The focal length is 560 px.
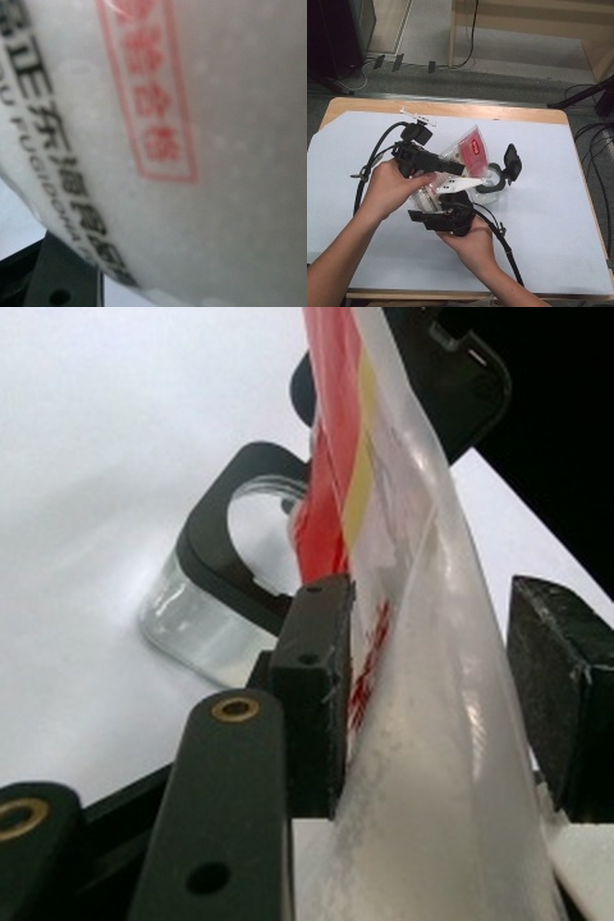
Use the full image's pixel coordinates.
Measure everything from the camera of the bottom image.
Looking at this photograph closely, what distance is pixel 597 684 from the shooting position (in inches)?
2.83

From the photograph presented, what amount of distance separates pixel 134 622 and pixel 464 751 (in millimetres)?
213

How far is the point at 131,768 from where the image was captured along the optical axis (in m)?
0.24

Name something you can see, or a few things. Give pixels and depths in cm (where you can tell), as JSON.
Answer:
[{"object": "jar", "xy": [205, 590], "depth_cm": 20.6}, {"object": "bag", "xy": [410, 691]}]

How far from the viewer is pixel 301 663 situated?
0.08 metres

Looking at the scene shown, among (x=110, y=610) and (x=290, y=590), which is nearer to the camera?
(x=110, y=610)

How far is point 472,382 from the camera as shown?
0.20 meters

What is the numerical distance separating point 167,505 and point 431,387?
6.09 inches

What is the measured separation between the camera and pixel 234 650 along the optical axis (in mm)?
246

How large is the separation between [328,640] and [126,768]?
7.18 inches

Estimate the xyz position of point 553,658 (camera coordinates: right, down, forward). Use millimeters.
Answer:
(38, 7, 82)

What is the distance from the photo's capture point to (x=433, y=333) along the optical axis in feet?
0.63

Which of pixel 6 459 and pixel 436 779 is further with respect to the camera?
pixel 6 459

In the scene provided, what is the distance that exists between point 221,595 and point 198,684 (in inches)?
3.04

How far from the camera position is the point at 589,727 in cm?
7.4

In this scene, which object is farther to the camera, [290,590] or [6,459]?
[290,590]

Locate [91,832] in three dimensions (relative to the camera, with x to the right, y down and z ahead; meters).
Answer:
(-0.025, 0.026, 0.068)

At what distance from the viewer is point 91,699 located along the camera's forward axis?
0.24 metres
